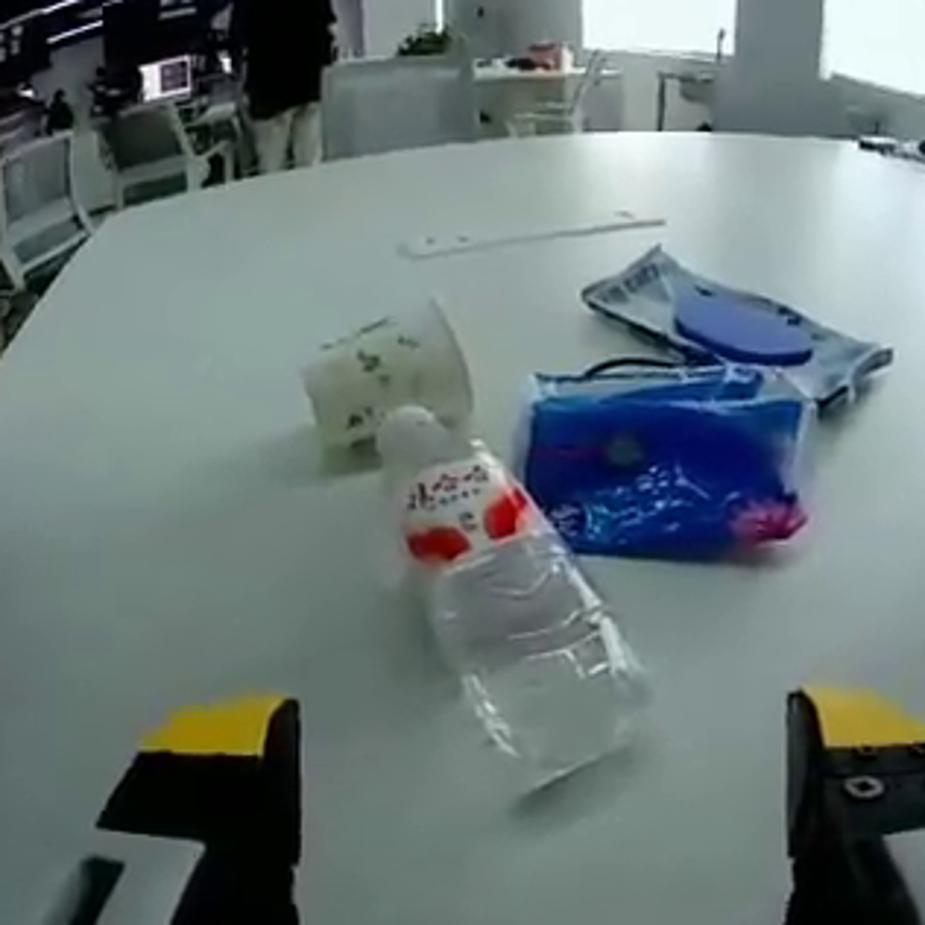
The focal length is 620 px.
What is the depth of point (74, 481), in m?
0.304
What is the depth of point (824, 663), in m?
0.219
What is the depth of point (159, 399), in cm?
37.6
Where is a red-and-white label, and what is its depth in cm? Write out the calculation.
Pixel: (461, 507)
Edge pixels: (406, 528), (517, 483)
Apparent size = √((517 - 406)² + (528 - 483)²) = 120 px
Actual size ≈ 4.4 cm
Depth = focal length · actual size / apparent size = 620 · 4.4 / 120 = 22.7 cm
